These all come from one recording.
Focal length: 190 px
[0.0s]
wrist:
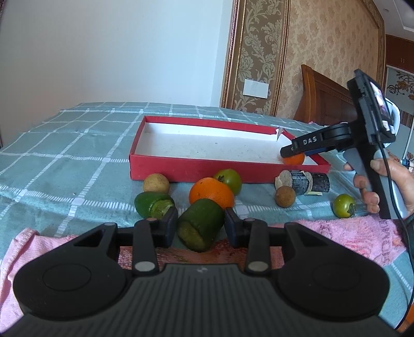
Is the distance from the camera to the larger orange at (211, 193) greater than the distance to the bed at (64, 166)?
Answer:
no
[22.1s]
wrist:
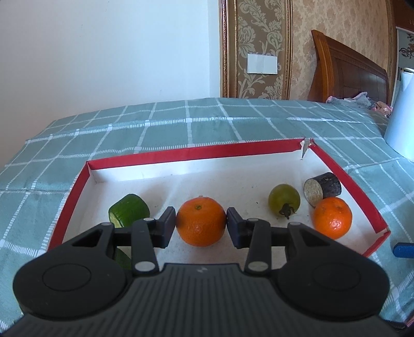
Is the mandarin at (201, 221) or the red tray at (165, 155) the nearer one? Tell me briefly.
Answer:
Closer: the mandarin
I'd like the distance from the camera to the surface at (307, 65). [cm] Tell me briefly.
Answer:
Approximately 89.1 cm.
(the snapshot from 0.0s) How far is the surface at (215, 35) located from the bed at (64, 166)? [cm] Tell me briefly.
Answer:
Around 93.9 cm.
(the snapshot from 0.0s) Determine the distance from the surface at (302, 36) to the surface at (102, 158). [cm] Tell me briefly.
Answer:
I get 140.5 cm.
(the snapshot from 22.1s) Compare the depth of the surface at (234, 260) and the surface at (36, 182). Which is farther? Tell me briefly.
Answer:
I think the surface at (36, 182).
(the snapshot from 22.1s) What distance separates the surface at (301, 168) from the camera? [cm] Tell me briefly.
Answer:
The surface at (301, 168) sits about 24.8 cm away.
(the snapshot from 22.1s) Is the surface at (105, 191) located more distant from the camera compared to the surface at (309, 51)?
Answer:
no
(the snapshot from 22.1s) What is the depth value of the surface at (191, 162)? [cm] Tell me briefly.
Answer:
24.0 cm or so.
